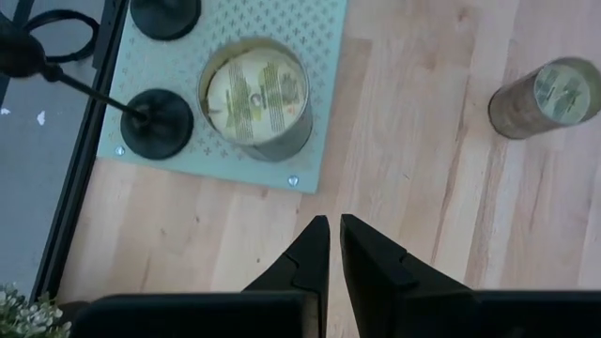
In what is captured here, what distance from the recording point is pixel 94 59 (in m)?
0.430

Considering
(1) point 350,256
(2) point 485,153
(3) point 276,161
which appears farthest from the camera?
(2) point 485,153

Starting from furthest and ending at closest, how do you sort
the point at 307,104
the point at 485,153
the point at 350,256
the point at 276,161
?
the point at 485,153 → the point at 276,161 → the point at 307,104 → the point at 350,256

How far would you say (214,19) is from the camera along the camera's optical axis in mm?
292

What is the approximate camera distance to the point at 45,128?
16.99 inches

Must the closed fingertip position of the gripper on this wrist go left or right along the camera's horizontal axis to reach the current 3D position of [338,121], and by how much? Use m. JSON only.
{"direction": "right", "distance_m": 0.039}

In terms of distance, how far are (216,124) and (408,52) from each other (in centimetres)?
33.2

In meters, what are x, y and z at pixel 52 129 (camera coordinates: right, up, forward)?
(-0.359, 0.062, 0.430)

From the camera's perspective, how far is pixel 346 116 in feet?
1.397

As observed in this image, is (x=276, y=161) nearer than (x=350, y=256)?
No

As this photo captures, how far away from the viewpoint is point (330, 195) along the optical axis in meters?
0.418

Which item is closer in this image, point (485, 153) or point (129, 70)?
point (129, 70)

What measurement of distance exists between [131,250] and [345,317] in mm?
310

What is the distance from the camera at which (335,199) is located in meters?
0.417

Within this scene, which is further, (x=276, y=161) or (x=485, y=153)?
(x=485, y=153)

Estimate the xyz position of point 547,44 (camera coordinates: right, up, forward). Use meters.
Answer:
(0.348, 0.181, 0.427)

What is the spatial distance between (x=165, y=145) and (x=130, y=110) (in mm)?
44

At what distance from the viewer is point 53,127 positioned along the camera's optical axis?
0.430 meters

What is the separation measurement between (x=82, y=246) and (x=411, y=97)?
0.511 meters

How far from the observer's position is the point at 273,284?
60 millimetres

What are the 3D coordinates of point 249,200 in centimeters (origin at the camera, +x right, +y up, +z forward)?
(-7.4, -3.9, 42.3)

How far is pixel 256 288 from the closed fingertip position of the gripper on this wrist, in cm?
5.4

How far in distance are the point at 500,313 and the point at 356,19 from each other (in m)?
0.473

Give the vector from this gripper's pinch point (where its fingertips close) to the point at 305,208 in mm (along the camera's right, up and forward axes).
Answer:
(-6, -31, 308)

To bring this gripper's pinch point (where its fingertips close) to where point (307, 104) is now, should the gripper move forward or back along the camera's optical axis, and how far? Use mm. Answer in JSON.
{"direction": "forward", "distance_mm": 104}

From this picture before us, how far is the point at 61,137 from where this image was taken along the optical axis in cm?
42.8

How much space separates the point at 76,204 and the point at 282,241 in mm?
296
